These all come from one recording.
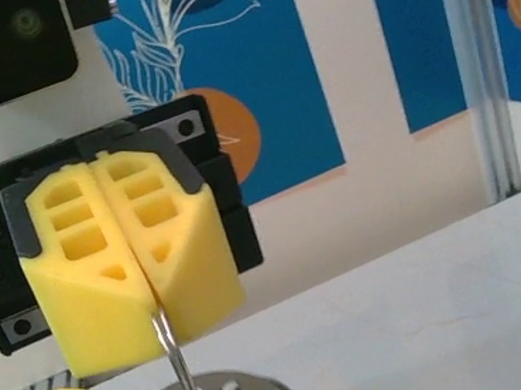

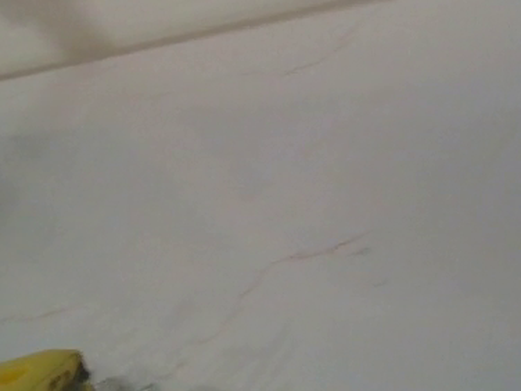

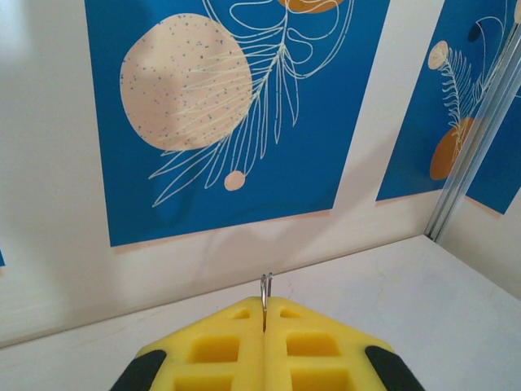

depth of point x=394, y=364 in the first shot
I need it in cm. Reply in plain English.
Looking through the camera, point x=394, y=364 in the first shot is about 60.9 cm away.

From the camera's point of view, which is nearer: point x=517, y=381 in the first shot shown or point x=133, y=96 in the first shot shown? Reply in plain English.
Checking point x=517, y=381 in the first shot shown against point x=133, y=96 in the first shot shown, the one with less depth is point x=517, y=381 in the first shot shown.

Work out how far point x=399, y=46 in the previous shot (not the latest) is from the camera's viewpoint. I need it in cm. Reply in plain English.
The camera is separated from point x=399, y=46 in the previous shot (not the latest) by 39.2 cm.

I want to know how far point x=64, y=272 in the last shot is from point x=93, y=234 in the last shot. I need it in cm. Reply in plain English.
Point x=93, y=234 in the last shot lies at a distance from point x=64, y=272 in the last shot of about 7.1 cm.

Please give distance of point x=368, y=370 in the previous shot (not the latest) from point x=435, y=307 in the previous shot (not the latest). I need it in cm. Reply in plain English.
Taking depth into account, point x=368, y=370 in the previous shot (not the latest) and point x=435, y=307 in the previous shot (not the latest) are 4.7 cm apart.

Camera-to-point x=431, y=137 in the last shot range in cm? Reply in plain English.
The distance between the lens and point x=431, y=137 in the last shot is 70.0 cm.

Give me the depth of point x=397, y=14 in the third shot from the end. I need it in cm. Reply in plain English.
Point x=397, y=14 in the third shot from the end appears at a camera distance of 81.2 cm.

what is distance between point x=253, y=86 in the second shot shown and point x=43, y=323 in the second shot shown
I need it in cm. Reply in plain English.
The real-world distance between point x=253, y=86 in the second shot shown and point x=43, y=323 in the second shot shown is approximately 24.4 cm.

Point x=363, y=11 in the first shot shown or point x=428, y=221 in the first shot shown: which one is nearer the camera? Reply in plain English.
Of point x=363, y=11 in the first shot shown and point x=428, y=221 in the first shot shown, the shallower in depth is point x=363, y=11 in the first shot shown.

